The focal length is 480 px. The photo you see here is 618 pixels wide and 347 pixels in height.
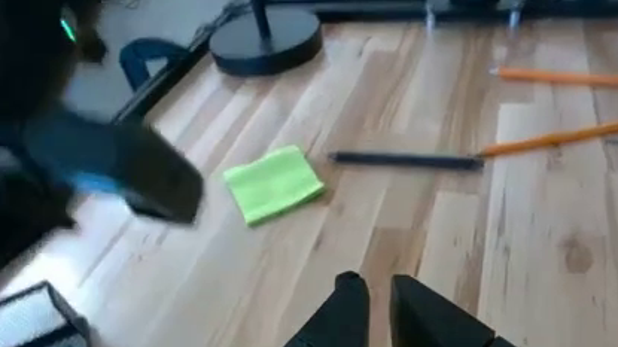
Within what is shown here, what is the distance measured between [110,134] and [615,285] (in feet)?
1.049

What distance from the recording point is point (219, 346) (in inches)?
13.06

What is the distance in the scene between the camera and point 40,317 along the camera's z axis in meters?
0.345

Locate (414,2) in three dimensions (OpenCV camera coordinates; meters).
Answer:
(0.152, -0.242, 0.699)

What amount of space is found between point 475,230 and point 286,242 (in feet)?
0.500

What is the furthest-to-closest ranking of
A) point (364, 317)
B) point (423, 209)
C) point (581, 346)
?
point (423, 209)
point (581, 346)
point (364, 317)

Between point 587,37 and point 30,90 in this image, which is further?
point 587,37

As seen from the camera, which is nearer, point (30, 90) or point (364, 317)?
point (364, 317)

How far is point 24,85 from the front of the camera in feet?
0.565

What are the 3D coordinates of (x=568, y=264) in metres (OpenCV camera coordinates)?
(0.185, 0.064, 0.327)

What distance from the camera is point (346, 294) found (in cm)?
9.2

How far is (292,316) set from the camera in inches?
13.34

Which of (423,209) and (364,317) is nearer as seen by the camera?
(364,317)

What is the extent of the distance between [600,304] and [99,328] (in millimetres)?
358

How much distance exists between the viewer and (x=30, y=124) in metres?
0.172

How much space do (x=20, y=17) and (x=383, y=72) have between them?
0.468 m

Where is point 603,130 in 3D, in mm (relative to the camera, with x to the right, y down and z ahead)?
(271, -40, 427)

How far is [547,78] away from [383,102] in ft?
0.585

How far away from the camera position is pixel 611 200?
1.196 ft

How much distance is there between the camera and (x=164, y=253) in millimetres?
414

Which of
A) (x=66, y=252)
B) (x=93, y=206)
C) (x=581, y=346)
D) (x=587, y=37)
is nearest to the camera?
(x=581, y=346)

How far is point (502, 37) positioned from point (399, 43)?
0.129 metres

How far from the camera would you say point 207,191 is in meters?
0.473
